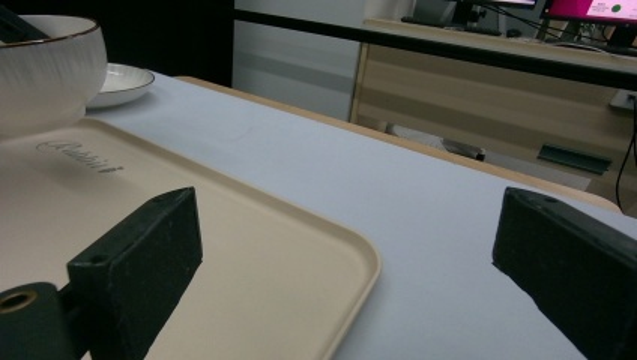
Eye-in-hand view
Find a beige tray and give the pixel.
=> <227, 225>
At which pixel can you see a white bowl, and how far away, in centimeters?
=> <47, 68>, 19.8 centimeters
